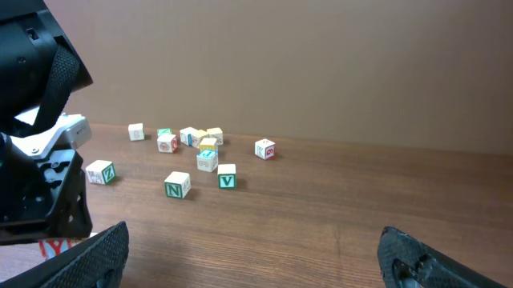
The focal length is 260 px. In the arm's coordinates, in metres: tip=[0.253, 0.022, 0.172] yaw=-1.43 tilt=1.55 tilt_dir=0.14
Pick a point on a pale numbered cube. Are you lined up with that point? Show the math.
Pale numbered cube: at (264, 145)
Going straight down, the gripper lands: below the image
Error right in the image ≈ 0.024 m
Error up in the image ≈ 0.408 m
Image right, in the arm's axes = (cos(yaw), sin(yaw)) = (cos(-1.43), sin(-1.43)) = (0.140, -0.990)
Image up, in the arm's axes = (-sin(yaw), cos(yaw)) = (0.990, 0.140)
Move = error right * image right + error up * image up = 0.024 * (0.140, -0.990) + 0.408 * (0.990, 0.140) = (0.407, 0.033) m
New position = tip + move = (0.253, 0.022) + (0.407, 0.033) = (0.660, 0.055) m
Distance to move = sqrt(0.407^2 + 0.033^2) = 0.408 m
Lined up (within 0.02 m)? 0.408 >= 0.02, so no
